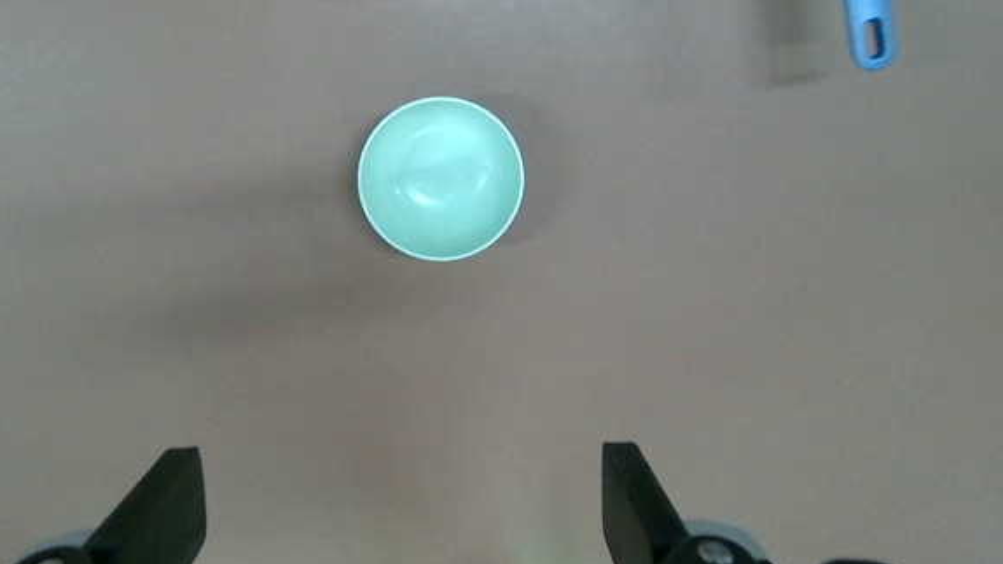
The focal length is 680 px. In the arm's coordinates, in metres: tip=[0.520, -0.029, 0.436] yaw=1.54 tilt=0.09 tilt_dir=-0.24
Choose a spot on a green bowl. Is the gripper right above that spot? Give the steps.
Green bowl: pixel (441, 171)
Going straight down, the gripper lands at: (439, 180)
Error right in the picture ≈ 0.002 m
Error up in the picture ≈ 0.007 m
Picture right, in the arm's axes = (cos(yaw), sin(yaw)) = (cos(1.54), sin(1.54)) = (0.031, 1.000)
Picture up, in the arm's axes = (-sin(yaw), cos(yaw)) = (-1.000, 0.031)
Move = error right × picture right + error up × picture up = 0.002 × (0.031, 1.000) + 0.007 × (-1.000, 0.031) = (-0.007, 0.002) m
Target = tip + move = (0.520, -0.029) + (-0.007, 0.002) = (0.513, -0.027) m
Length of the move = √((-0.007)² + 0.002²) = 0.007 m
Lined up (within 0.02 m)? 0.007 < 0.02, so yes
